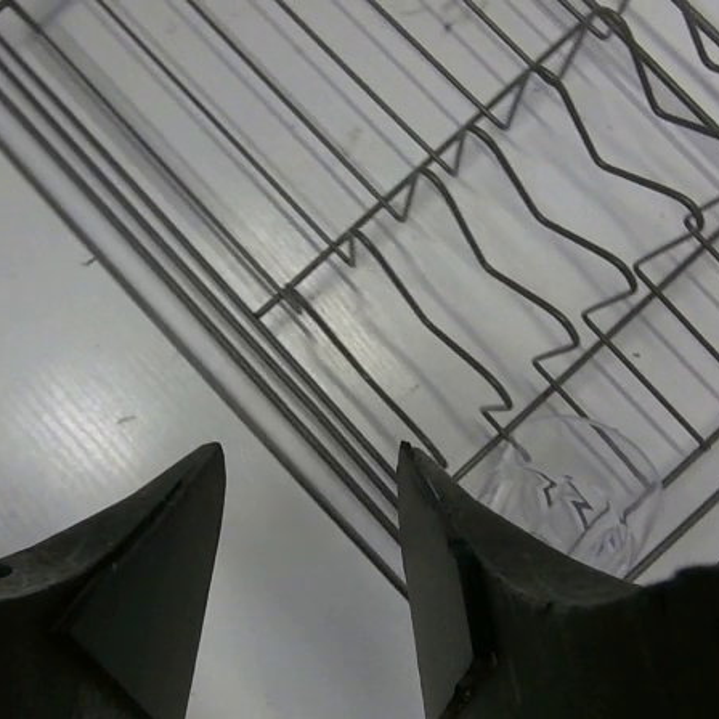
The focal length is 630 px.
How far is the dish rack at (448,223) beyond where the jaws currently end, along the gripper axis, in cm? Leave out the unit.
16.7
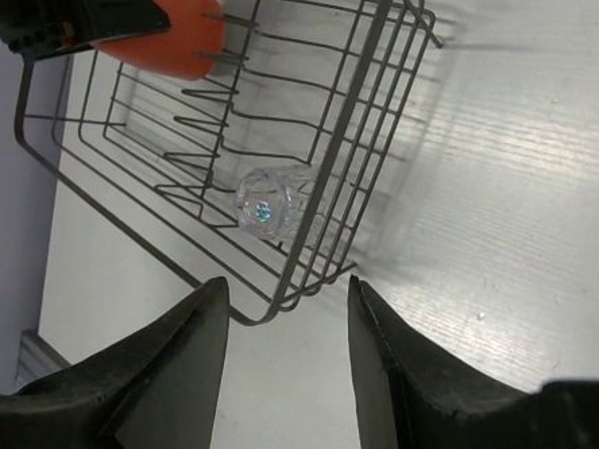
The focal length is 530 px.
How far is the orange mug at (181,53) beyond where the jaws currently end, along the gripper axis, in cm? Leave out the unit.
32.7
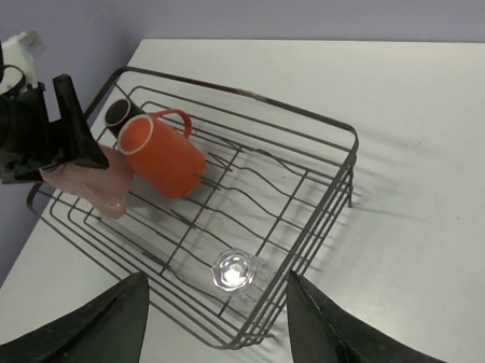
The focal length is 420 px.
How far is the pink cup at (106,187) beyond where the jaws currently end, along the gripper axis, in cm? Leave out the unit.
31.8
